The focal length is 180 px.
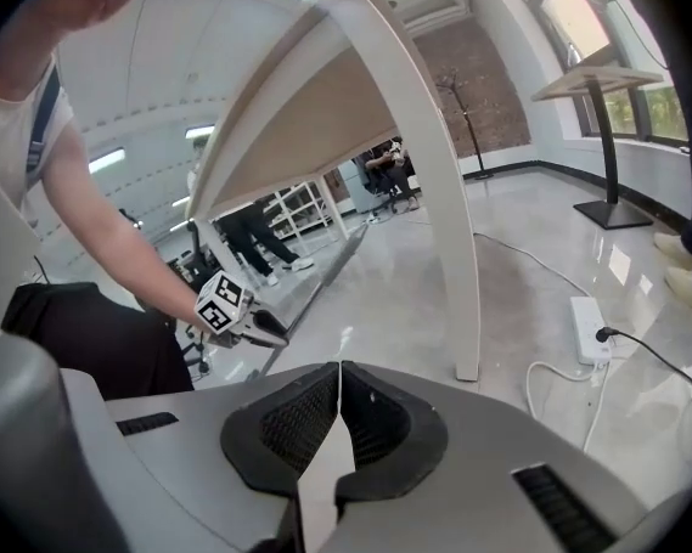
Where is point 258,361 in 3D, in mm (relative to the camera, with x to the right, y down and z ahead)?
(-385, 380, 726)

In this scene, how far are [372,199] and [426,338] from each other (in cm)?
265.5

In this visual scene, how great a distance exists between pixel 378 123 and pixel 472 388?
3.254 ft

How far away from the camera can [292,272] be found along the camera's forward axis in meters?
1.692

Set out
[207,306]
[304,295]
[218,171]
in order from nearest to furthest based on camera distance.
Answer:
[207,306] < [218,171] < [304,295]

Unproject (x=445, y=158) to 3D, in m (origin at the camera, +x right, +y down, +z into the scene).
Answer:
(0.118, -0.137, 0.181)

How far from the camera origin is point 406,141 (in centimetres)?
18.9

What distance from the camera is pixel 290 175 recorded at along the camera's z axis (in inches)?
35.71

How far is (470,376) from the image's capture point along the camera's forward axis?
0.354 meters

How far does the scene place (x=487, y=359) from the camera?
1.275ft

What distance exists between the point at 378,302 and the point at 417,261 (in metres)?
0.346

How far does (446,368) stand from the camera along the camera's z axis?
16.60 inches

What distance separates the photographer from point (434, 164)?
7.49 inches

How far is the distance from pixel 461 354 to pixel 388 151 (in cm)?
225.7

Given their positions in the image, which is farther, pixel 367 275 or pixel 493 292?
pixel 367 275

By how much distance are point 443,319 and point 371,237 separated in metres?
1.205

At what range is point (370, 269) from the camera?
43.57 inches

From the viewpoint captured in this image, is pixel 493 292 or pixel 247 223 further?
pixel 247 223

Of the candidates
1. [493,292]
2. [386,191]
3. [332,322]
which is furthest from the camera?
[386,191]

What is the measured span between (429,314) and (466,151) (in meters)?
3.002

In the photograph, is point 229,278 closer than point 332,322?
Yes

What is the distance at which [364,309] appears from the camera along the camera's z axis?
790mm

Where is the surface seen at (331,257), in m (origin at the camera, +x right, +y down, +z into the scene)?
(-0.129, -0.174, 1.632)
